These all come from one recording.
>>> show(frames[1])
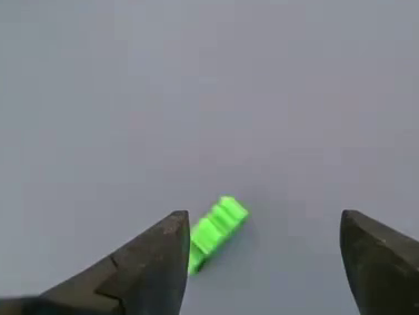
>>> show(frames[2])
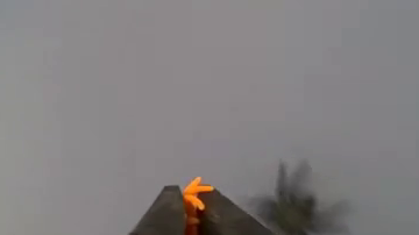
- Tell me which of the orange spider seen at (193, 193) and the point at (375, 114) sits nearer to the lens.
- That's the orange spider seen at (193, 193).
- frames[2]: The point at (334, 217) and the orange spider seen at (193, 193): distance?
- Just about 0.061 meters.
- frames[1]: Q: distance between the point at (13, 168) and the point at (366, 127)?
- I'd say 0.161 meters.
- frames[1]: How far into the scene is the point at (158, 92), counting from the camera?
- Looks like 0.171 meters.
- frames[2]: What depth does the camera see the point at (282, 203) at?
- Close to 0.141 meters.
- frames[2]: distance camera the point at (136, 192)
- The point at (136, 192) sits about 0.154 meters away.
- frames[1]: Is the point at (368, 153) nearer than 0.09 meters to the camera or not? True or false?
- False.
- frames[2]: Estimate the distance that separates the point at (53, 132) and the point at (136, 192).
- 0.053 meters
